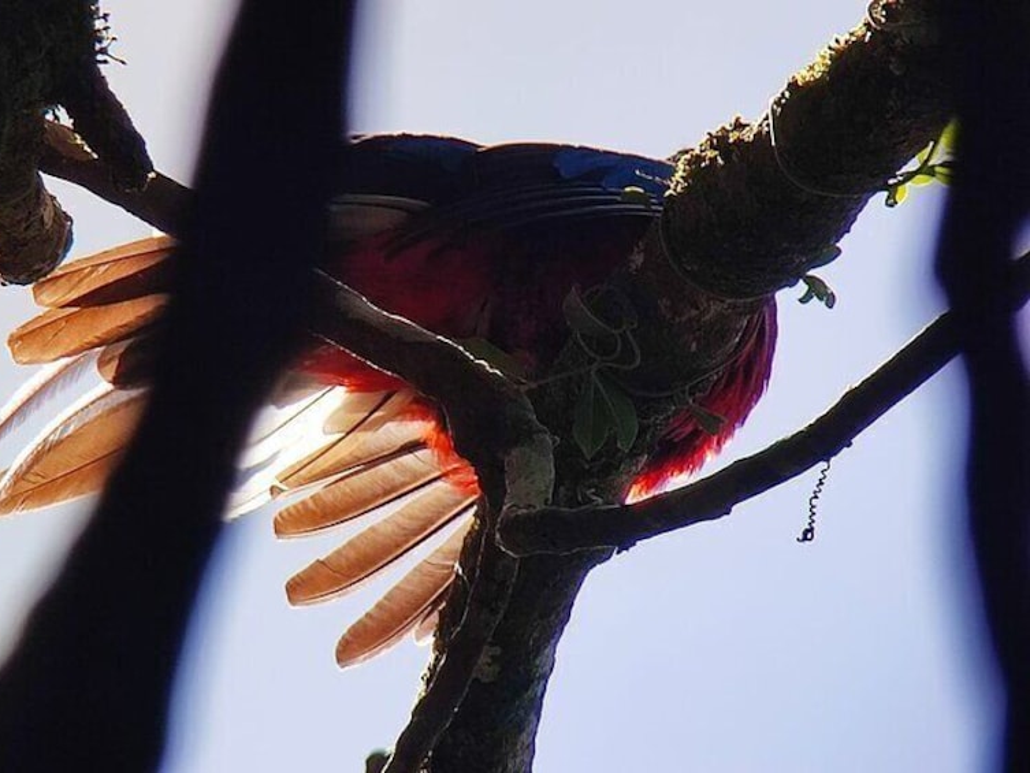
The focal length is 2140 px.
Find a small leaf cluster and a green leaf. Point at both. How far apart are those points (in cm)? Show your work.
Small leaf cluster: pixel (608, 360), depth ≈ 73.2 cm
Green leaf: pixel (591, 420), depth ≈ 73.0 cm
Difference in the image plane ≈ 2.1 cm
Depth difference = 73.2 - 73.0 = 0.2 cm
Total distance = √(difference in the image plane² + depth difference²) = √(2.1² + 0.2²) = 2.1 cm
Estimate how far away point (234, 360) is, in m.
0.53
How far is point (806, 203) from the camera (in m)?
0.67
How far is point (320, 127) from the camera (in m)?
0.48
